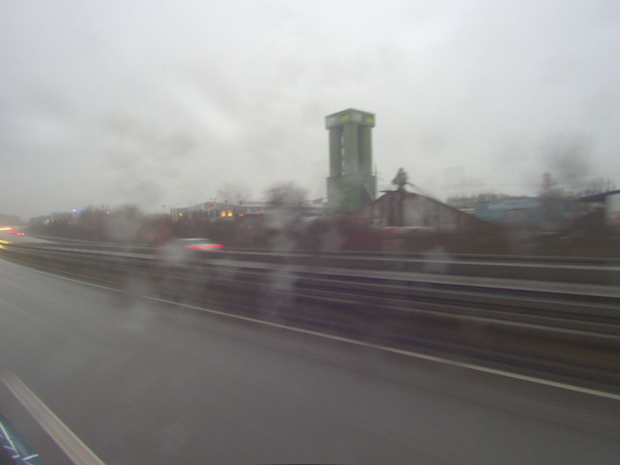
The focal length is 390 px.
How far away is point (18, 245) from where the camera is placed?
1103 inches

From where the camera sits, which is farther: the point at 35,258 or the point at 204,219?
the point at 204,219

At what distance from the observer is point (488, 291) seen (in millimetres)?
5799

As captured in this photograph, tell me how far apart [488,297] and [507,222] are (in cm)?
1925

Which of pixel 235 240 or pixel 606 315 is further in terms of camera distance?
pixel 235 240

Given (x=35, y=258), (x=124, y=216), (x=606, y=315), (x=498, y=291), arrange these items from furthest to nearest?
1. (x=124, y=216)
2. (x=35, y=258)
3. (x=498, y=291)
4. (x=606, y=315)

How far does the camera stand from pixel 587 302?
4743mm

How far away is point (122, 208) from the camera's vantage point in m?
66.7

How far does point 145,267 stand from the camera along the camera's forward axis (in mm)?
12173

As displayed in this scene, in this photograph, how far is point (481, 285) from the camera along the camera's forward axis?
6.14m

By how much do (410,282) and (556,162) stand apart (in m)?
16.6

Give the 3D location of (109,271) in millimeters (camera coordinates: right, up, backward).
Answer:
(-8094, -1515, -15553)

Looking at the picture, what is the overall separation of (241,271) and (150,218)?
53.6 metres

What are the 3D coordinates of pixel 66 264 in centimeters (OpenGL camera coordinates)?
(-1264, -159, -1987)

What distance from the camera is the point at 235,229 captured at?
146ft

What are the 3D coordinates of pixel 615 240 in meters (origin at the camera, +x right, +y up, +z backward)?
(13.83, -0.37, -17.70)

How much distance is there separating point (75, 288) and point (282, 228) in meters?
24.0

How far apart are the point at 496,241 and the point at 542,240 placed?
2.03 meters

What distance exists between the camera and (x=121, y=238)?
5689 centimetres

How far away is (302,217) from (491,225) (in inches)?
654

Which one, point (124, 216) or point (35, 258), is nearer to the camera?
point (35, 258)

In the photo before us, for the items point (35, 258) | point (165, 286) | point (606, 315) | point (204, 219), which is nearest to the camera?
point (606, 315)

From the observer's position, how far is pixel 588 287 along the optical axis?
501cm
